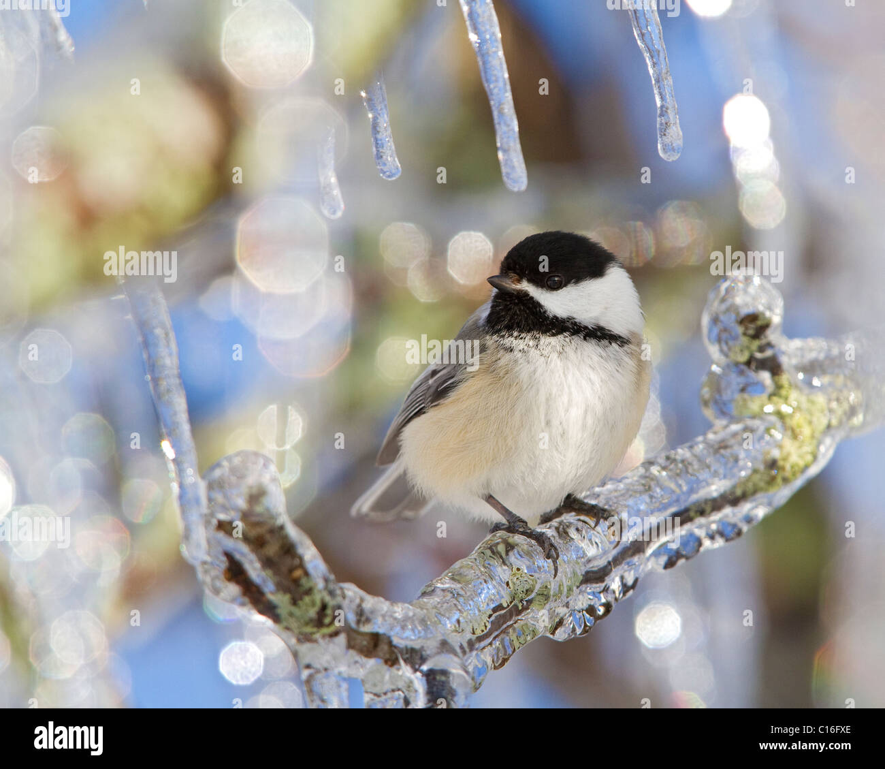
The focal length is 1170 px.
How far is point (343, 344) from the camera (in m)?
0.268
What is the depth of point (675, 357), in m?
0.305
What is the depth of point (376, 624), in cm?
15.9
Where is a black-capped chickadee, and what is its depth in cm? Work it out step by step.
Pixel: (525, 391)
Endpoints: (404, 516), (621, 267)
Span in the image = sqrt((621 - 404)^2 + (516 - 267)^2) = 330 px
Real span: about 6.8 cm
Distance = focal length * real span / span in the image = 1170 * 6.8 / 330 = 24.1 cm
